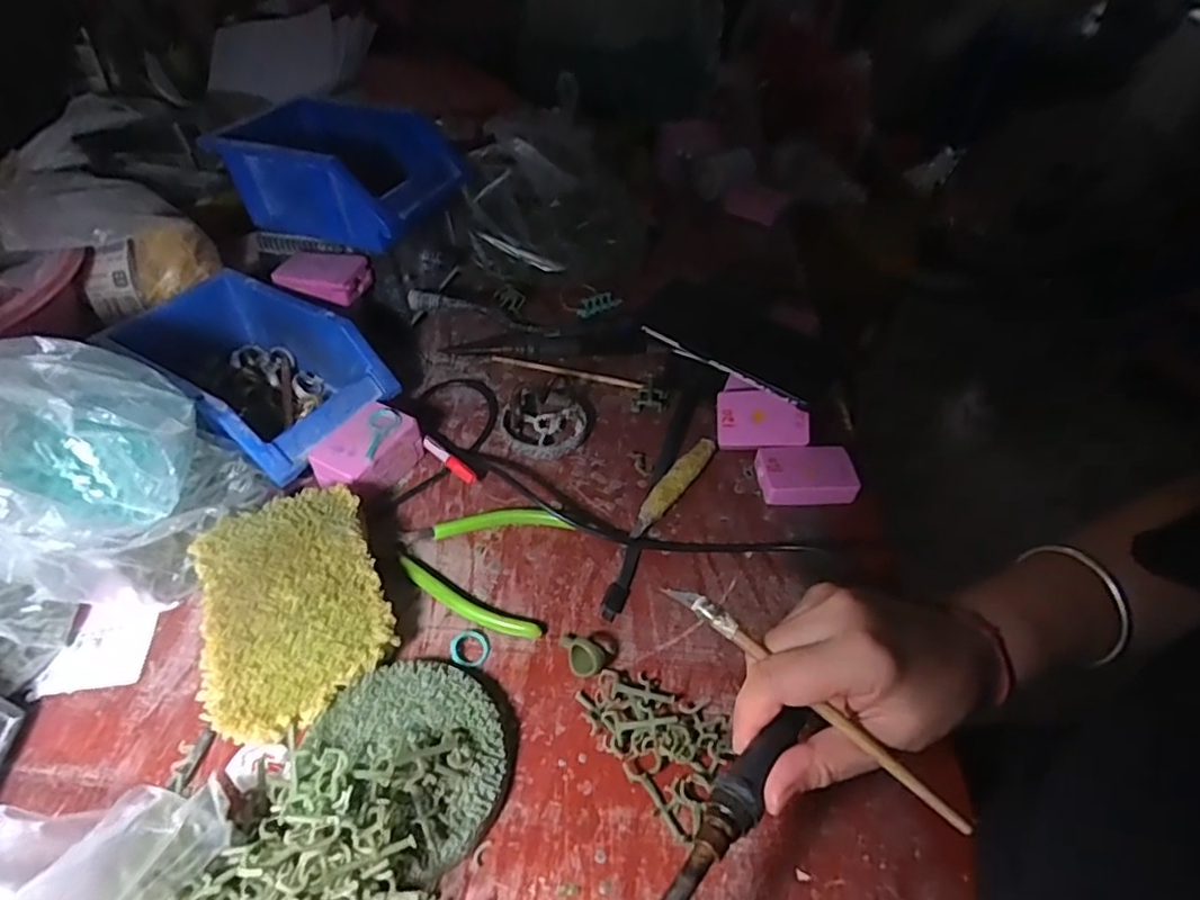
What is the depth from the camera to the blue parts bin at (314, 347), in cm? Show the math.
Edges: (102, 330), (293, 481)
Actual size across the line of sight ≈ 18.9 cm
Apparent size = √((293 - 102)² + (481 - 330)²) = 243 px
Focal length ≈ 640 px
Depth = focal length × actual size / apparent size = 640 × 18.9 / 243 = 49.8 cm
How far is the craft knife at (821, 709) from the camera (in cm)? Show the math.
Edges: (679, 590), (973, 828)
Actual size across the line of sight ≈ 17.2 cm
Apparent size = √((973 - 679)² + (828 - 590)²) = 378 px
Depth = focal length × actual size / apparent size = 640 × 17.2 / 378 = 29.1 cm
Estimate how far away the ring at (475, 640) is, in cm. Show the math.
Edges: (448, 648), (491, 648)
Actual size across the line of sight ≈ 2.6 cm
Apparent size = 491 - 448 = 43 px
Depth = focal length × actual size / apparent size = 640 × 2.6 / 43 = 38.7 cm
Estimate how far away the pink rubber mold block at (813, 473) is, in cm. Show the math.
Edges: (756, 477), (857, 474)
Actual size across the line of sight ≈ 7.7 cm
Apparent size = √((857 - 756)² + (477 - 474)²) = 101 px
Depth = focal length × actual size / apparent size = 640 × 7.7 / 101 = 48.8 cm
